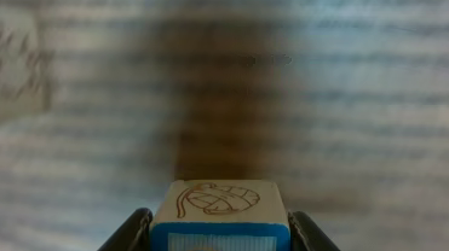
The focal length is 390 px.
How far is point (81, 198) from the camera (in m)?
0.115
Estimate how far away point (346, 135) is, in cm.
10.8
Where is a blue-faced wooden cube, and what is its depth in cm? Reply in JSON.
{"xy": [220, 227], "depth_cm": 7.9}
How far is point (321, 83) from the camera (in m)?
0.107
